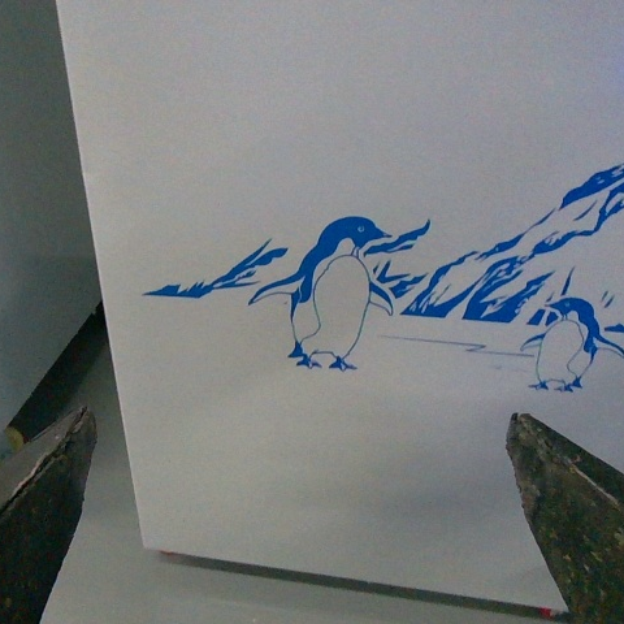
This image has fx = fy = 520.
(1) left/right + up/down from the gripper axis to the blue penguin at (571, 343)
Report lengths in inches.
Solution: 8.0 inches right; 4.6 inches down
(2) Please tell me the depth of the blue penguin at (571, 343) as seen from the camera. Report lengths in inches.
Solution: 13.5 inches
